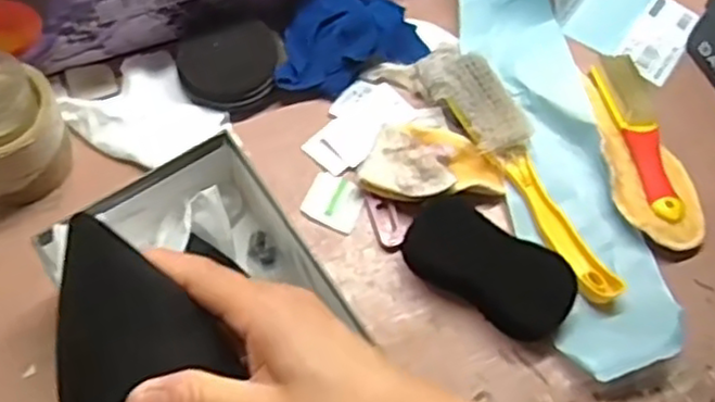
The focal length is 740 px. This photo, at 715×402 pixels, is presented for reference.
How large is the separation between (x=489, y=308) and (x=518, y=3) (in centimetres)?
29.0

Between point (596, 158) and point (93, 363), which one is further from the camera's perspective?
point (596, 158)

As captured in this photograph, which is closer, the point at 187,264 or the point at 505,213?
the point at 187,264

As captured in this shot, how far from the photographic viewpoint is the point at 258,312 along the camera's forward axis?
1.031ft

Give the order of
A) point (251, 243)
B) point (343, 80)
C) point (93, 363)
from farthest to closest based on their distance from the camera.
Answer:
point (343, 80)
point (251, 243)
point (93, 363)

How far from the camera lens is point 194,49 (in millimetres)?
627

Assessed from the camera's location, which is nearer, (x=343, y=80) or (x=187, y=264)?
(x=187, y=264)

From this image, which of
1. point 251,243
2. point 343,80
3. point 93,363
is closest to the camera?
point 93,363

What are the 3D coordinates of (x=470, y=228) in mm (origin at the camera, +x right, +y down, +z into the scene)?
(85, 19, 590)

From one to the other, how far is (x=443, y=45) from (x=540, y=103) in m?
0.104

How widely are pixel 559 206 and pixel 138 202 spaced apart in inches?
13.29

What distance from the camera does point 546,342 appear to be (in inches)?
22.71

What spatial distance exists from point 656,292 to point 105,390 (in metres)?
0.428

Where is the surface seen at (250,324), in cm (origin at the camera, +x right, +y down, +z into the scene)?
(-4.5, 5.0, 31.4)

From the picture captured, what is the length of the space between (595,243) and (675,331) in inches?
4.00

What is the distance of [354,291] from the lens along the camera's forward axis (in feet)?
1.922

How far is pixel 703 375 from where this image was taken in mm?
574

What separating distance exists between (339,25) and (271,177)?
146 millimetres

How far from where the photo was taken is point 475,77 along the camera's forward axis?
2.064ft

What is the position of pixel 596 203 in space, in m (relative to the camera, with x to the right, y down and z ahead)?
(0.192, -0.001, 0.629)

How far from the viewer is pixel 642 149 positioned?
2.108 ft

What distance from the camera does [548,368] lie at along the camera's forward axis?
1.875ft

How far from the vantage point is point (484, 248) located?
23.09 inches
